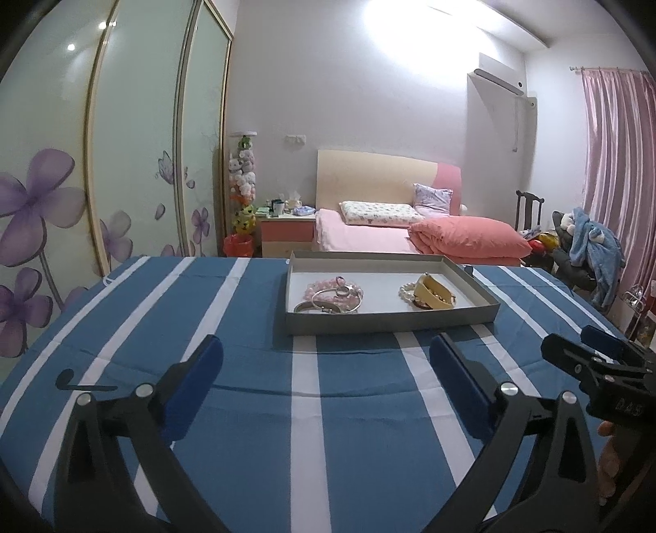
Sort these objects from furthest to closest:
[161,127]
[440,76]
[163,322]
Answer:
1. [440,76]
2. [161,127]
3. [163,322]

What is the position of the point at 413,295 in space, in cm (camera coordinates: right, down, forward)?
(13.8, 4.5, 39.0)

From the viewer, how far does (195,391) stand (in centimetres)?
7.6

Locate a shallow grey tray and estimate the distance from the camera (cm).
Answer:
[389,321], 30.9 cm

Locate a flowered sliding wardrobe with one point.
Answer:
(82, 196)

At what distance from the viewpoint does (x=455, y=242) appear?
1.20 metres

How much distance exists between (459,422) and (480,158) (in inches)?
114.33

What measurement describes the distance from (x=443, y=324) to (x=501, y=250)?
123.8 cm

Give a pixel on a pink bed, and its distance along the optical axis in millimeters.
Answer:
[410,234], 1695 millimeters

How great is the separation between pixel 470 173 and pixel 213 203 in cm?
259.1

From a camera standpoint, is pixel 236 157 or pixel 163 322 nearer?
pixel 163 322

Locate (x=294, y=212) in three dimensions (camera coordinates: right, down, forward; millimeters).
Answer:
(-282, -469, 2081)

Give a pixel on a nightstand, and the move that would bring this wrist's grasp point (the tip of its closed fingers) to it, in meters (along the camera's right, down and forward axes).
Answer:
(287, 230), offset (-0.331, -0.343, 1.908)

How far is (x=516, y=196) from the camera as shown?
2412 mm

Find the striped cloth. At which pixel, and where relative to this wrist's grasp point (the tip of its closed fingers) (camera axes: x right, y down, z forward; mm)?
[246, 410], offset (-75, 98, 68)

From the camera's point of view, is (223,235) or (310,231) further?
(223,235)

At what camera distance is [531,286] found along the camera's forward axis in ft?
1.52

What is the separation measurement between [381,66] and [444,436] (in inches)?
105.35

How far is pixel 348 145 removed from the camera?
6.929 feet

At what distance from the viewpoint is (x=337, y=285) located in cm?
41.7

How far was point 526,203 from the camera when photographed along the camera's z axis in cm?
200.2

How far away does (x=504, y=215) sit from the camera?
249.4cm
